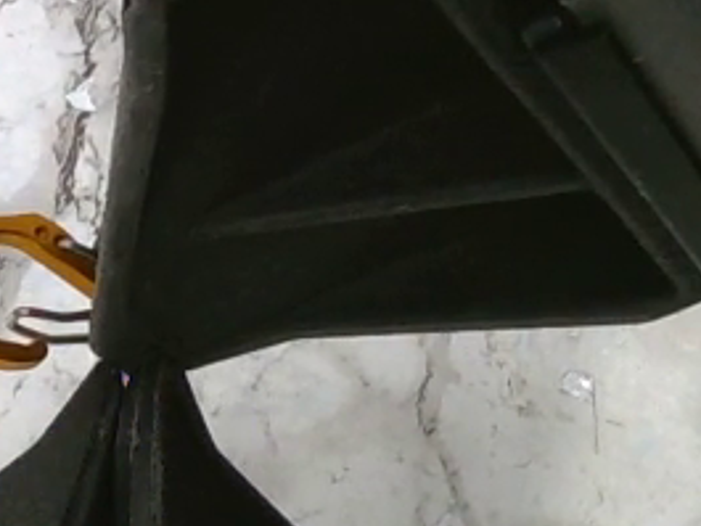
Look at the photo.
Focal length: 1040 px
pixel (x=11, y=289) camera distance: 256 mm
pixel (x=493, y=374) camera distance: 266 mm
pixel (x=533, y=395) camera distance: 265 mm
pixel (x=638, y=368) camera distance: 271 mm
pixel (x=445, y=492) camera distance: 253 mm
